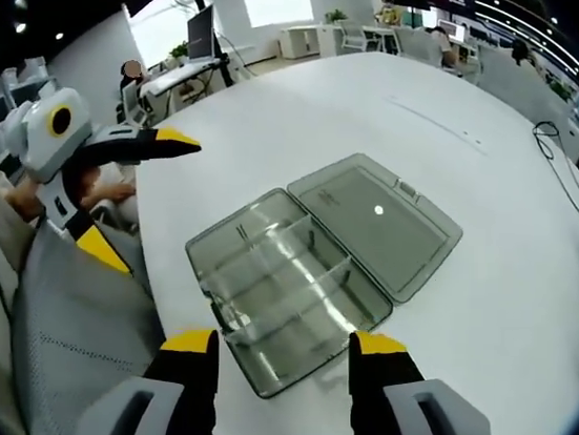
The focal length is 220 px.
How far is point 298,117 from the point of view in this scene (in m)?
0.421

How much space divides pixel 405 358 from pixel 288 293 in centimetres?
14.7

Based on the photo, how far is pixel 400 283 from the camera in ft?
0.534

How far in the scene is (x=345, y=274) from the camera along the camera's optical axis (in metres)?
0.187

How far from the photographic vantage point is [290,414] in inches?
5.21

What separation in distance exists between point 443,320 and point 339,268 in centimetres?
12.4

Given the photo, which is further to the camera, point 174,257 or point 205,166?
point 205,166

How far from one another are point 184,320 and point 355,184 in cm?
24.3

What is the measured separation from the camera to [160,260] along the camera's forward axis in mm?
256

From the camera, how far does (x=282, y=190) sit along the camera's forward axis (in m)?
0.229

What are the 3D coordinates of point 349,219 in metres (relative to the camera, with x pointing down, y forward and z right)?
(0.001, 0.215, 0.059)

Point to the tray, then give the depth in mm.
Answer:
(310, 330), 178 mm

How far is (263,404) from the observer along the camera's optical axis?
0.141 metres

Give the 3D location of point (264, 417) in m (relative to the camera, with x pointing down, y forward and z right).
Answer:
(0.171, 0.132, -0.021)

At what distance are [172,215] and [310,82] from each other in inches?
20.81

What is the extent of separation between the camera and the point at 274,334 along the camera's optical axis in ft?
0.593

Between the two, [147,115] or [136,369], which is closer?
[136,369]

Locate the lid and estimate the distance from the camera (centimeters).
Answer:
(378, 224), 20.7 centimeters

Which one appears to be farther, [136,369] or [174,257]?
[174,257]
